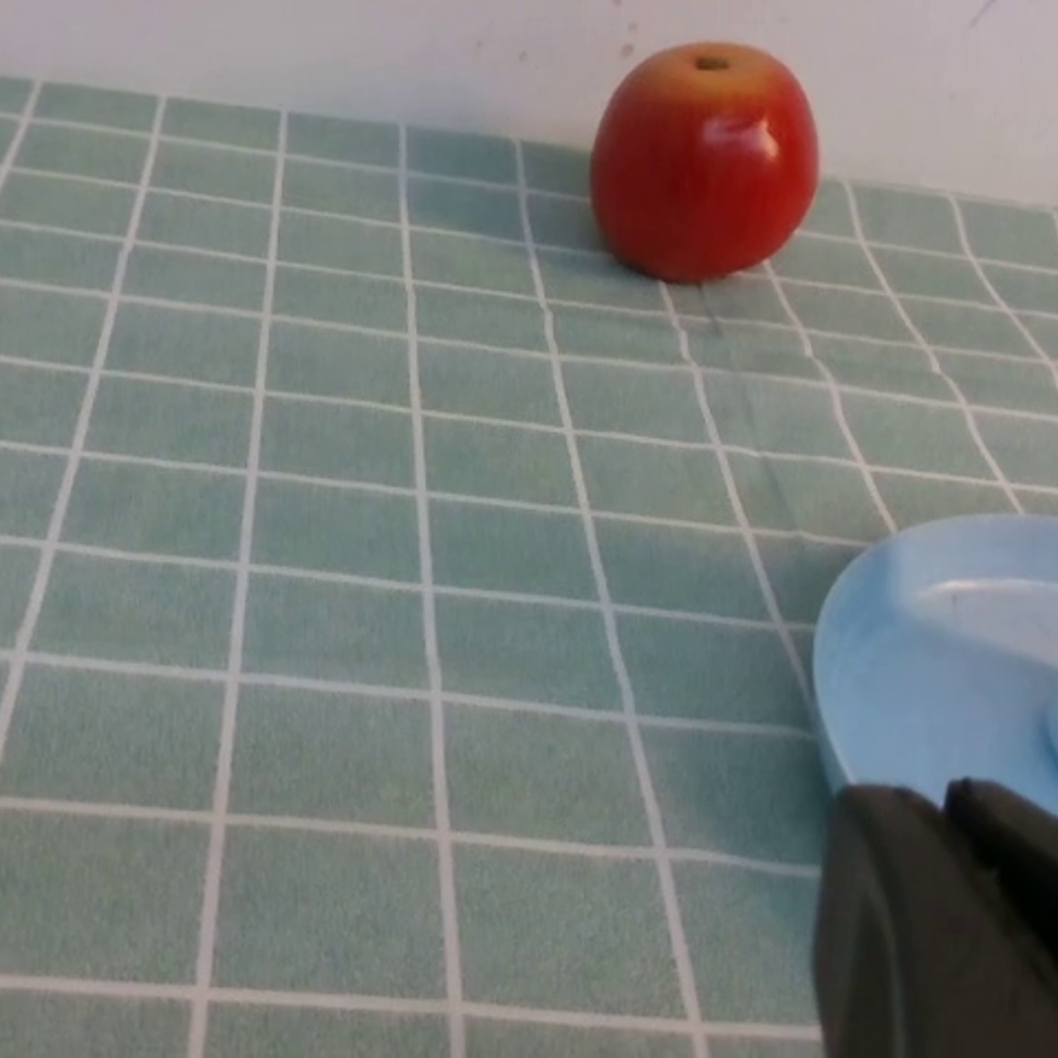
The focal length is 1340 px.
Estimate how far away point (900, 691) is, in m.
0.341
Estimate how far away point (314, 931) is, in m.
0.266
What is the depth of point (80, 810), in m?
0.278
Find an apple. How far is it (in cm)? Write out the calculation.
Location: (706, 155)
Opposite edges: (591, 162), (816, 162)
Apparent size = 816 − 591 = 225 px
Actual size ≈ 7.7 cm
Distance = focal length × actual size ÷ apparent size = 1340 × 7.7 ÷ 225 = 45.9 cm
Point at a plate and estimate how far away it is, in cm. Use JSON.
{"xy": [951, 627], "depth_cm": 36.2}
